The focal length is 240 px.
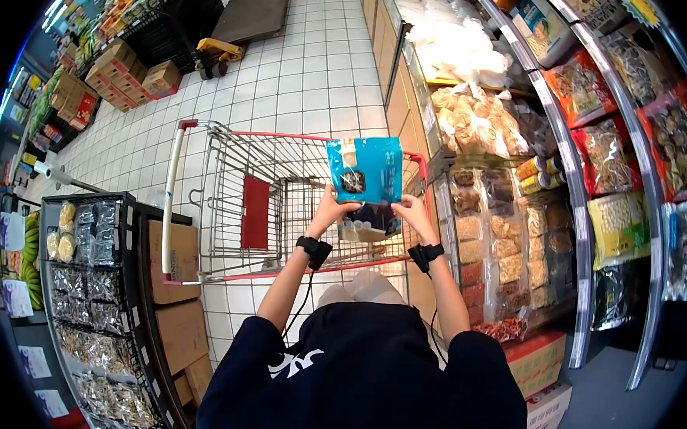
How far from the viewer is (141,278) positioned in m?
0.93

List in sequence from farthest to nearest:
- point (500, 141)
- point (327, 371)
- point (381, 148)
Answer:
point (500, 141)
point (381, 148)
point (327, 371)

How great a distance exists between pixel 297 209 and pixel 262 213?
22.1cm

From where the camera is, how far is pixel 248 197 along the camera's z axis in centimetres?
81.5

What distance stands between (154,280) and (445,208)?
4.824 feet

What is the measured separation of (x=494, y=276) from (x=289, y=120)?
1.68 meters

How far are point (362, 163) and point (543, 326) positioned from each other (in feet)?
3.08

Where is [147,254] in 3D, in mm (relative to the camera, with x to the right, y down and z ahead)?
(-1091, 223, 995)

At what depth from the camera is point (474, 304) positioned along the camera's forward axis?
0.69m

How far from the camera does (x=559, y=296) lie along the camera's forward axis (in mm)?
671

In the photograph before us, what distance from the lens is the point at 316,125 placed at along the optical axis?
1682 mm

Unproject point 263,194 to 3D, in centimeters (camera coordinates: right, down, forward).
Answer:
(-31.4, -7.7, 90.9)

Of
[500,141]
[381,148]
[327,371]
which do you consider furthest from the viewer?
[500,141]

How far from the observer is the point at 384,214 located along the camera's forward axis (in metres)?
0.65

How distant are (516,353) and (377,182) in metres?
0.81

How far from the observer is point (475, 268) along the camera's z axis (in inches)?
27.95

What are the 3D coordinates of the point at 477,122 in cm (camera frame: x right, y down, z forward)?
(45.5, -31.7, 69.0)

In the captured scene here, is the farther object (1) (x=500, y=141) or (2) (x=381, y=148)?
(1) (x=500, y=141)

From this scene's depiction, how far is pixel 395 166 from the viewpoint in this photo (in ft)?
1.93

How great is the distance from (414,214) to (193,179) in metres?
1.81

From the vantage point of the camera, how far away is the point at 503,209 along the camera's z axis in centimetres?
72.4

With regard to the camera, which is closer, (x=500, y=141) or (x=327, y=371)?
(x=327, y=371)
